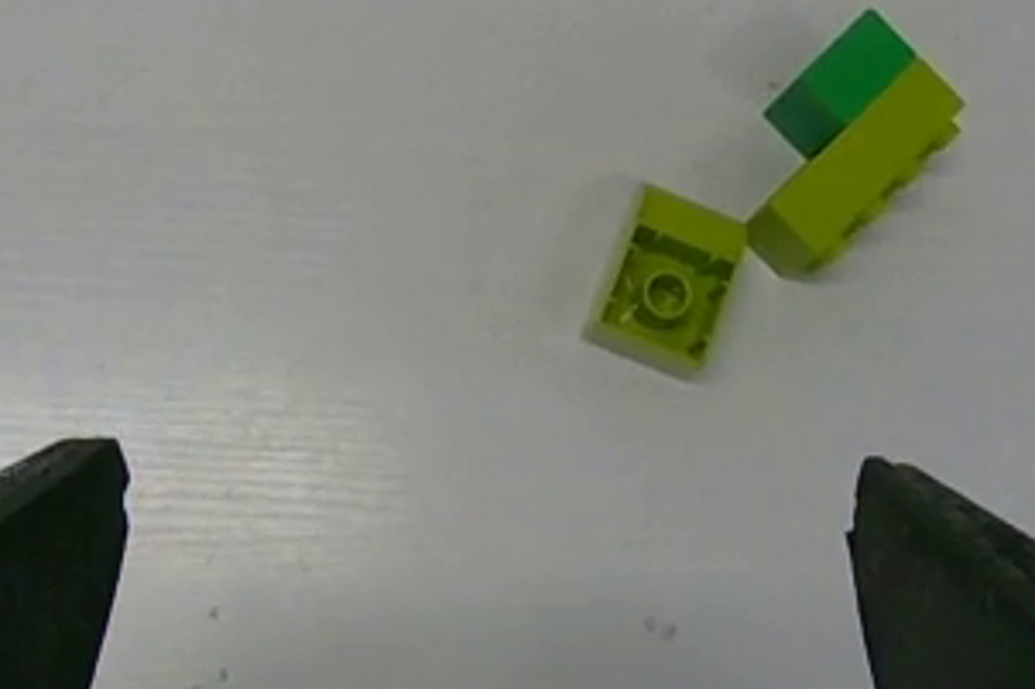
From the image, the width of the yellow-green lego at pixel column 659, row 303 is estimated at 3.3 cm.
